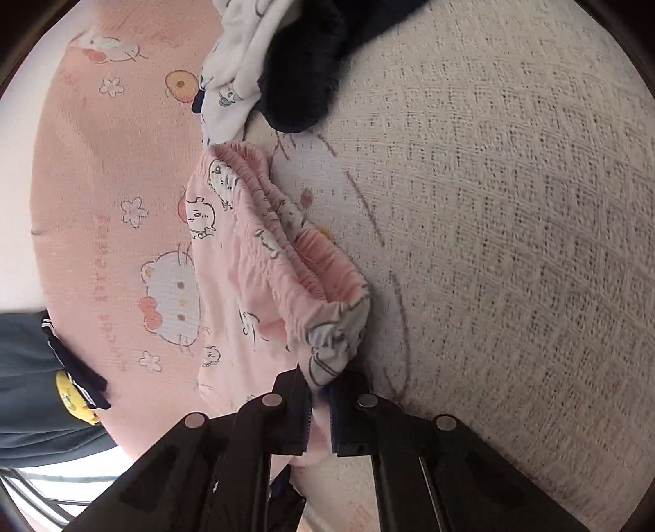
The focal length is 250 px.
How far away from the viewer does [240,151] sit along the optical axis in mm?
117

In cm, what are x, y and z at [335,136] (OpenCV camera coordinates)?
(0.2, -5.7, 8.9)

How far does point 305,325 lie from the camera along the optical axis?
8.2 centimetres

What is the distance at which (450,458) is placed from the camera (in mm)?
50

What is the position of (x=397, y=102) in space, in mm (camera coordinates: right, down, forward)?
(22, -55, 63)

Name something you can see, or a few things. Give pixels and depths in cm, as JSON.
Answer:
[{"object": "elastic waistband", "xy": [311, 266], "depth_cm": 10.3}]

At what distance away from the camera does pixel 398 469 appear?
4.8 cm

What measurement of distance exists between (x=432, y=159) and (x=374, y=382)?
8.5 cm

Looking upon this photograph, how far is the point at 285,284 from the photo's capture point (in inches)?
3.53

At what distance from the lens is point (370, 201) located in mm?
83

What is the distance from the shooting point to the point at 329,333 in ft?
0.278

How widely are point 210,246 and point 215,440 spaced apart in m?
0.121

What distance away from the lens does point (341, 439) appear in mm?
67

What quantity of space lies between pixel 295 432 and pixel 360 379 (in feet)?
0.116

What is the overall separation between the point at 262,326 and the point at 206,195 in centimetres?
7.4

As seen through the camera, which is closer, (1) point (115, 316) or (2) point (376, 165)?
(2) point (376, 165)

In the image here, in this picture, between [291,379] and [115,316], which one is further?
[115,316]

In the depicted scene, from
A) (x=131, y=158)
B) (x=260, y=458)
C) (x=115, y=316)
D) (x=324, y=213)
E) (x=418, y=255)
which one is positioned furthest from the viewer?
(x=115, y=316)
